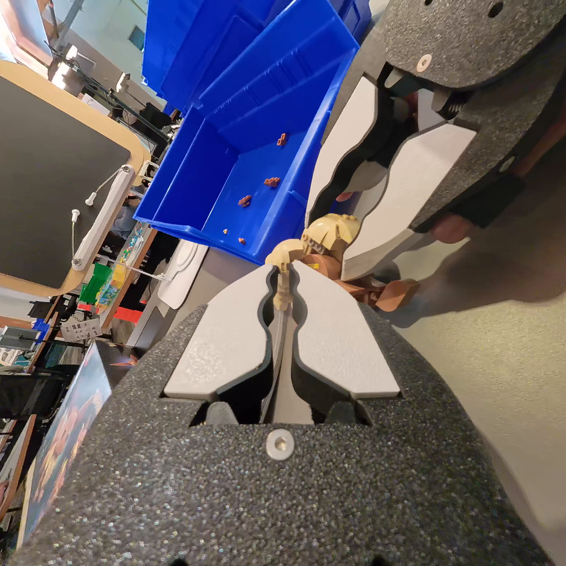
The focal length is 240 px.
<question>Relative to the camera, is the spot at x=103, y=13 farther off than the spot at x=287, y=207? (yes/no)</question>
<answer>yes</answer>
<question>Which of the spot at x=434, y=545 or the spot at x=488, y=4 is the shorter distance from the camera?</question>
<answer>the spot at x=434, y=545</answer>
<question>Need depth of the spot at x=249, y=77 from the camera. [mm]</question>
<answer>280 millimeters</answer>
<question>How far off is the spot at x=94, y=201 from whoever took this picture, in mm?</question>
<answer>433 millimeters</answer>
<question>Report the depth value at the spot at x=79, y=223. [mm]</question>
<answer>424 millimeters</answer>
